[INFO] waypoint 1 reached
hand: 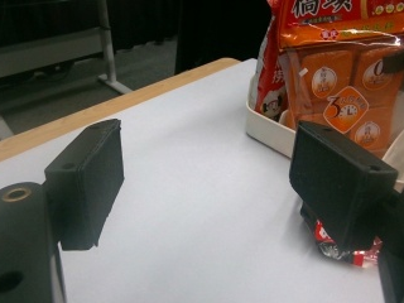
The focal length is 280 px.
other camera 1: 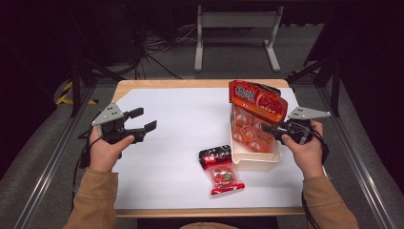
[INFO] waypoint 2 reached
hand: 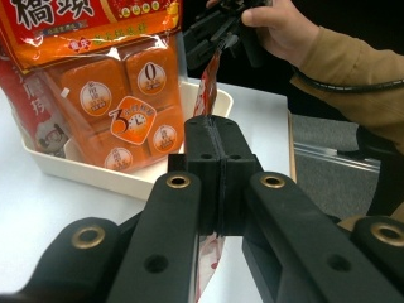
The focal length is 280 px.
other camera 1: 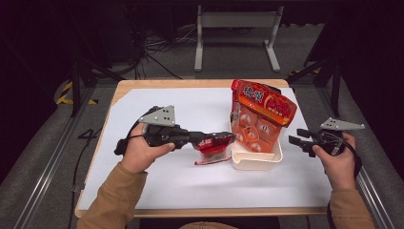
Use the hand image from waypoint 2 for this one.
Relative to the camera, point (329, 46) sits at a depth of 39.9 cm.
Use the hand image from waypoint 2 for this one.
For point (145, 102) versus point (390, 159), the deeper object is point (390, 159).
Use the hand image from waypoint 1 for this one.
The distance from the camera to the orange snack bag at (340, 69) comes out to 33.6 cm.
